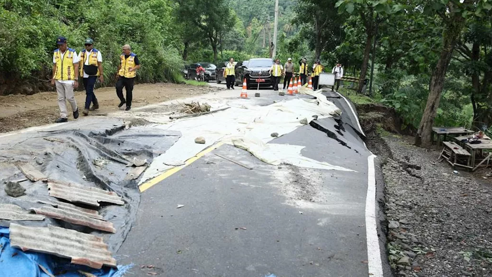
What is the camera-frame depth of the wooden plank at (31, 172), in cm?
464.1
